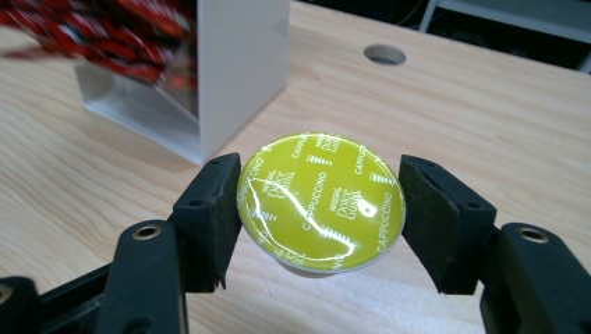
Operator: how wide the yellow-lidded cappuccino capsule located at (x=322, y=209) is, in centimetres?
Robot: 4.8
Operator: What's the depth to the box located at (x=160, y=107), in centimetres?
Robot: 26.8
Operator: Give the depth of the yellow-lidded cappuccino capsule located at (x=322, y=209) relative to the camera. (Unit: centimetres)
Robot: 8.7
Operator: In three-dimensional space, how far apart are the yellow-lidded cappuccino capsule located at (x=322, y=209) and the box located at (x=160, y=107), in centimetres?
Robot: 23.0
